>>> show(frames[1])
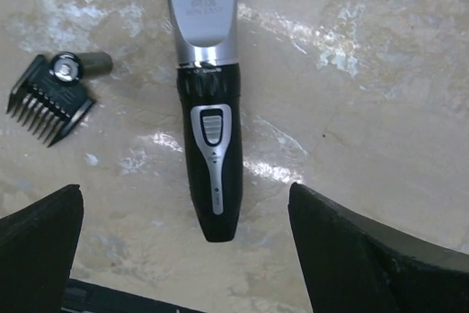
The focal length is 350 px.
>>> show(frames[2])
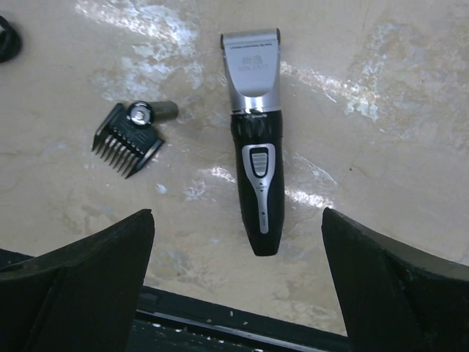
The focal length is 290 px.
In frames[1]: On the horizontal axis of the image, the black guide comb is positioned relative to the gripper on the left.
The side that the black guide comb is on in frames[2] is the left.
